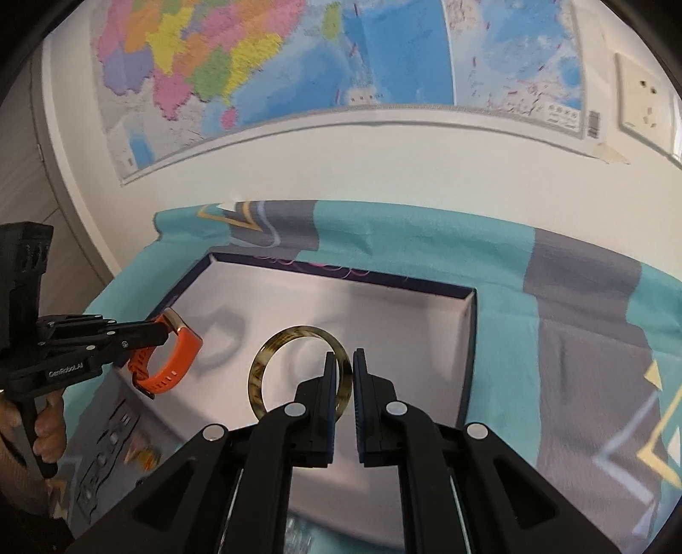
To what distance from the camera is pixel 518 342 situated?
0.575ft

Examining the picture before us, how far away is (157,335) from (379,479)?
189mm

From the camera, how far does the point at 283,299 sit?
0.254m

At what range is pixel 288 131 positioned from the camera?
0.262 metres

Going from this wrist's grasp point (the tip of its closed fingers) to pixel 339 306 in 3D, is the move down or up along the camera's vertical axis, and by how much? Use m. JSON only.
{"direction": "up", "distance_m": 0.026}

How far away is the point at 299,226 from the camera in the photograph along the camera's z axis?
12.98 inches

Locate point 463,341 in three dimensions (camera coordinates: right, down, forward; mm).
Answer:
(93, 36, 185)

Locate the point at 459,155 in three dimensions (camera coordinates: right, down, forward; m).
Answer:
(0.114, -0.136, 0.211)

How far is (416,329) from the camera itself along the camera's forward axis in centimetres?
20.7

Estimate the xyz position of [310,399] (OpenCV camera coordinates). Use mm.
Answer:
(-11, 36, 86)

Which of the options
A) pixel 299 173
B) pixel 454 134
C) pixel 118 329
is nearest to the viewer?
pixel 118 329

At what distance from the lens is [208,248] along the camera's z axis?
0.366 m

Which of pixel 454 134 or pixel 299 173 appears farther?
pixel 299 173

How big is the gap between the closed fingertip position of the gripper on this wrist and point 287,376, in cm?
8.3

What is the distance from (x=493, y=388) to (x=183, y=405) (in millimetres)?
250

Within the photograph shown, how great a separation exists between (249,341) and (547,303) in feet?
0.920

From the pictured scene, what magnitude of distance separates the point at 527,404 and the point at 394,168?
25.1 cm

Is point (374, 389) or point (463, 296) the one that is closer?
point (374, 389)

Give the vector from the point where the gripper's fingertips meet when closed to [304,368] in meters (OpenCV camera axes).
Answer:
(-0.031, 0.021, 0.068)

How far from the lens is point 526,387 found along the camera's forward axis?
0.150m

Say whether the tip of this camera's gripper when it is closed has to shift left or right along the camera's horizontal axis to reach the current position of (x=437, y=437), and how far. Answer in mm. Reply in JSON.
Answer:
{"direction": "right", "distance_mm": 26}

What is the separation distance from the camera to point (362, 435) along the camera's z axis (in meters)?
0.072

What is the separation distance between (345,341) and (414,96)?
0.234 meters

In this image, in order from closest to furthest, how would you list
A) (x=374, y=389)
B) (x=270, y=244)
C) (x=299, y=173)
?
(x=374, y=389)
(x=299, y=173)
(x=270, y=244)

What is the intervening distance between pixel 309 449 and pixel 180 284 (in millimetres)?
274

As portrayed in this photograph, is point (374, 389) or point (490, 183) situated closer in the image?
point (374, 389)

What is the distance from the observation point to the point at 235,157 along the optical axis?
1.033 feet
